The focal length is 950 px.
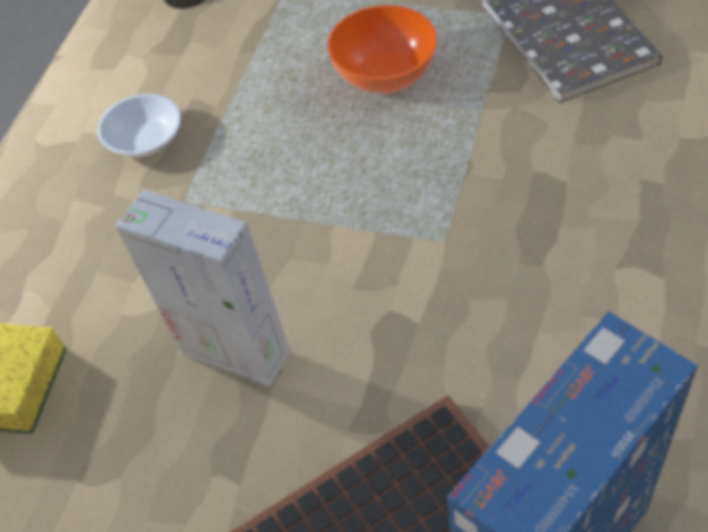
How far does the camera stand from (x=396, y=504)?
2.506 ft

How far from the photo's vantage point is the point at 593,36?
1.07 m

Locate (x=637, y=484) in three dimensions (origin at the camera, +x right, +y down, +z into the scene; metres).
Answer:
(0.191, 0.147, 0.625)

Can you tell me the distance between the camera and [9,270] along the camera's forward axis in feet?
3.23

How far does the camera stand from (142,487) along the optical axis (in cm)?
82.1

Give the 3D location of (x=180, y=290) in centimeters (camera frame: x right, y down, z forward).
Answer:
(-13.9, 2.0, 78.8)

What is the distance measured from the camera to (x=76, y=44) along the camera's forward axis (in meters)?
1.18

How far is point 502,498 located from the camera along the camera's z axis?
0.53 meters

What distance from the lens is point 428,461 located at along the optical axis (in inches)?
30.84

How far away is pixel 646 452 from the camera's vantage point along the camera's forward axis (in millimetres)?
582

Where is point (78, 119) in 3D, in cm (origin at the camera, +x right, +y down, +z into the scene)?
(-30.4, -16.1, 110.3)

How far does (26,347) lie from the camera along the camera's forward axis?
0.88 metres
